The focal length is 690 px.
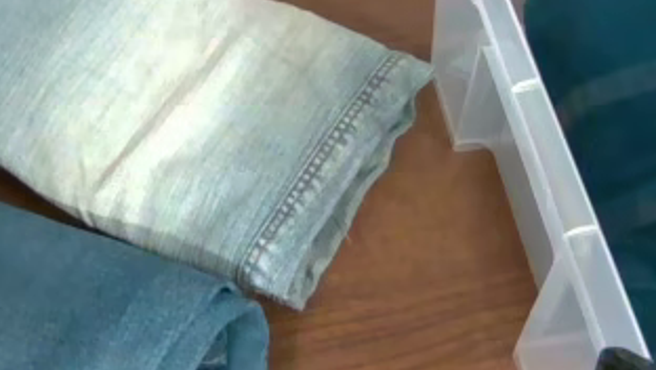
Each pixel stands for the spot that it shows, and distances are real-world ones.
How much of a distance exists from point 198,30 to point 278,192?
4.22 inches

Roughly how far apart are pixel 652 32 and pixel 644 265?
0.349 feet

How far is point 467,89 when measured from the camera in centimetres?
33.9

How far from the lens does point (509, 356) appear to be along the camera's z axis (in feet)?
1.051

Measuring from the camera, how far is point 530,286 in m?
0.336

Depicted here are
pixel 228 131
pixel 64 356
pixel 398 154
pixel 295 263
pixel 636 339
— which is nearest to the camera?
pixel 636 339

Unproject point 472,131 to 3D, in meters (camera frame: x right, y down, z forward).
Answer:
(0.072, -0.028, 0.355)

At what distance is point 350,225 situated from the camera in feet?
1.142

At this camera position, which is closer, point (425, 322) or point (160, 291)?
point (160, 291)

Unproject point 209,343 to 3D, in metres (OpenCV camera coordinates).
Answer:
(-0.046, 0.060, 0.261)

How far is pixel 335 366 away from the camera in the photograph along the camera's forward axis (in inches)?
12.43

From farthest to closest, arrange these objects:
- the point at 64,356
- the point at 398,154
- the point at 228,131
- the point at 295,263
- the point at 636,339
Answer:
the point at 398,154
the point at 228,131
the point at 295,263
the point at 64,356
the point at 636,339

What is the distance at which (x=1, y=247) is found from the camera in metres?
0.278

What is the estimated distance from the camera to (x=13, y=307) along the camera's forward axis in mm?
264

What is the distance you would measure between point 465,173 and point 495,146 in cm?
2.1

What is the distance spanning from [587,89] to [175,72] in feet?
0.638

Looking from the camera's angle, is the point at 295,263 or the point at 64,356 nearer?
the point at 64,356

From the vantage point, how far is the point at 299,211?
297 millimetres

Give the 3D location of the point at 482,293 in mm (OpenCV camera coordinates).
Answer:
(72, 51, 333)

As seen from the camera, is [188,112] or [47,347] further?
[188,112]

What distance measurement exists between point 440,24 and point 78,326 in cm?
22.7

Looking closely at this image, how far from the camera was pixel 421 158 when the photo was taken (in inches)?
14.46

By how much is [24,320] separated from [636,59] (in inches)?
11.07
